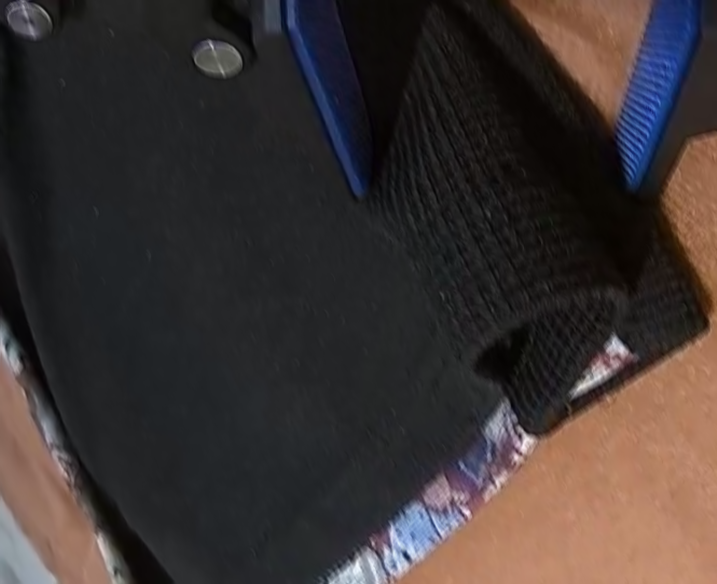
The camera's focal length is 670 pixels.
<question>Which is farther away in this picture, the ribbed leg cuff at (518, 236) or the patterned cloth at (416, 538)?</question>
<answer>the patterned cloth</answer>
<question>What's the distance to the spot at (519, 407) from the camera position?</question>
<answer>0.121 m</answer>
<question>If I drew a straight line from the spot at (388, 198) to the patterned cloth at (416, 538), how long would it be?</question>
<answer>0.093 m</answer>
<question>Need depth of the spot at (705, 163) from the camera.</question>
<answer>0.093 m</answer>
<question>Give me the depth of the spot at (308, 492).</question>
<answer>0.179 m</answer>
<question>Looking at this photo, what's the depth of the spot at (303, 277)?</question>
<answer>0.162 m</answer>
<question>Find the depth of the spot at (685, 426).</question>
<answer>0.107 m</answer>
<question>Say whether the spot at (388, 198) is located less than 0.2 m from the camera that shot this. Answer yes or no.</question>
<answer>yes</answer>
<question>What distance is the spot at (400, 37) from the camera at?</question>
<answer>0.121 m</answer>
